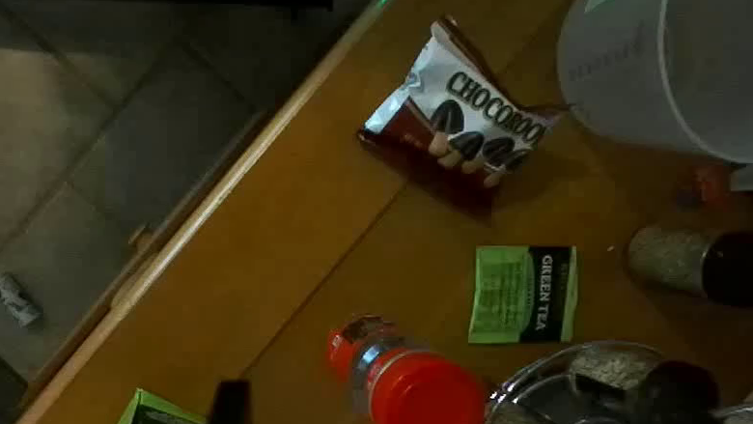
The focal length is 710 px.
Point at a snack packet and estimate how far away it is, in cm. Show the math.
Pixel: (470, 121)
Endpoints: (405, 80), (514, 167)
Apparent size = sqrt((514 - 405)**2 + (167 - 80)**2) = 139 px
True size ~ 8.6 cm
Distance = focal length * true size / apparent size = 710 * 8.6 / 139 = 43.9 cm
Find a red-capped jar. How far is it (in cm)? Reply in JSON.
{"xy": [427, 410], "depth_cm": 34.1}
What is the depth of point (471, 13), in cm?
43.3
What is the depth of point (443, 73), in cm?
40.6
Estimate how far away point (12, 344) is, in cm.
130.7
